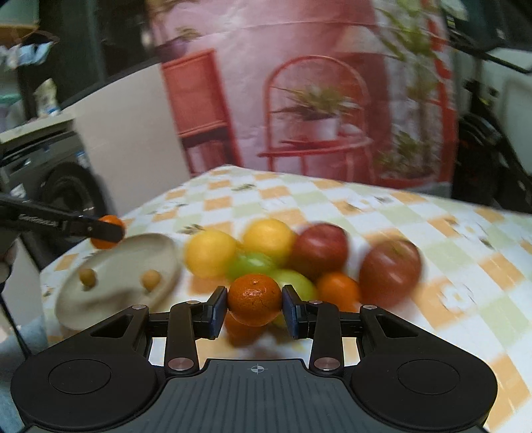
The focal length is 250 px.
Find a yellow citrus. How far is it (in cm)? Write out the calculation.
Position in the image: (211, 250)
Opposite edges: (196, 275), (221, 231)
Apparent size = √((221 - 196)² + (275 - 231)²) = 51 px
Real size ≈ 5.6 cm
Distance from the camera = focal length × real size / apparent size = 250 × 5.6 / 51 = 27.5 cm
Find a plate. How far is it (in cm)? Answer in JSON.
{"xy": [119, 268], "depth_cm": 33.4}
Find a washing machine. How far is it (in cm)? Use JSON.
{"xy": [65, 184], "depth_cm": 94.5}
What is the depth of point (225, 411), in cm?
4.2
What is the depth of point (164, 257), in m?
0.327
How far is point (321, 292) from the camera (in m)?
0.195
